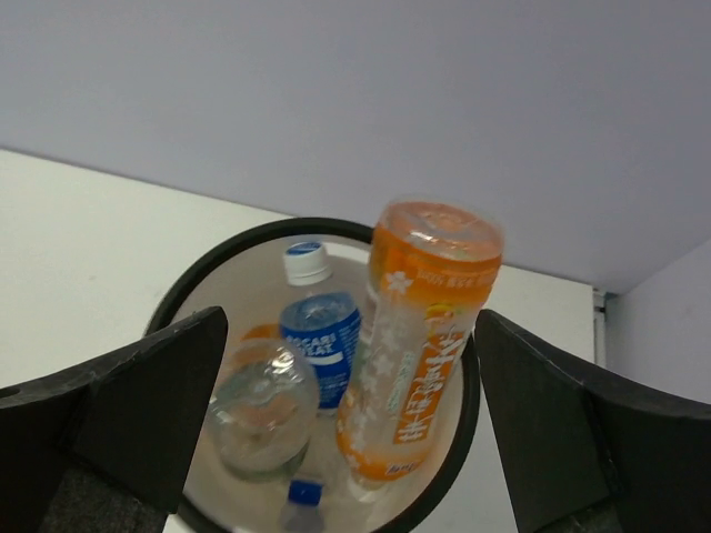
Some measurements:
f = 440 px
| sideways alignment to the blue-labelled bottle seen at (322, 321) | 2.3cm to the left |
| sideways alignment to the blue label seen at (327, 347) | 2.0cm to the left |
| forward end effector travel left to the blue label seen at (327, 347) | 6.3cm |
